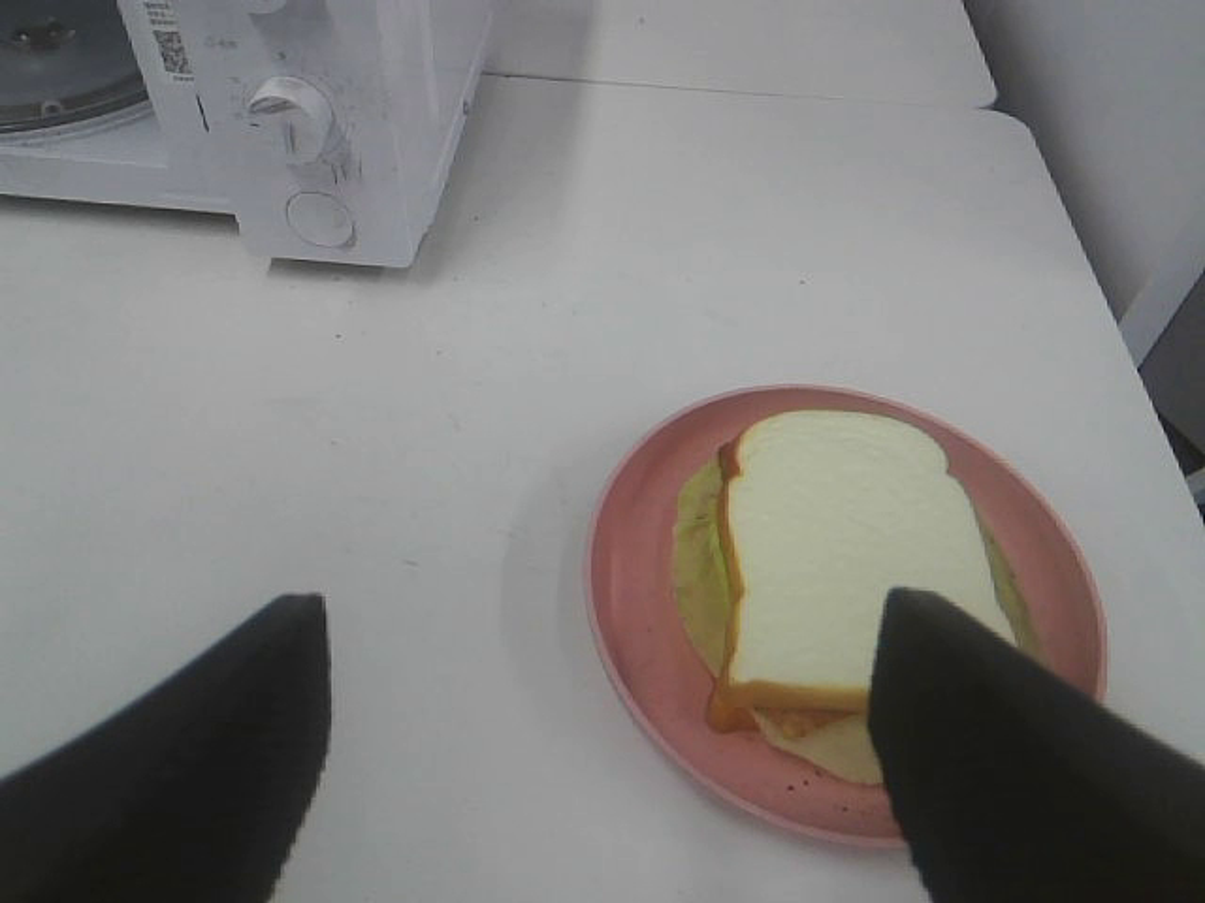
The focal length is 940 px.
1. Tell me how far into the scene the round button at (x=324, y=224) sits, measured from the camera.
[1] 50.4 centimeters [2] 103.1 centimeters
[1] 50.4 centimeters
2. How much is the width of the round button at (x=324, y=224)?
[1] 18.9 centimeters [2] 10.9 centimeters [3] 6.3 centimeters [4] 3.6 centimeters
[4] 3.6 centimeters
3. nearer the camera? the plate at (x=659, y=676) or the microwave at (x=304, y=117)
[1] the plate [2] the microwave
[1] the plate
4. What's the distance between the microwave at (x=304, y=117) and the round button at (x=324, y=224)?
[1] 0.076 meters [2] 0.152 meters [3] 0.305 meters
[1] 0.076 meters
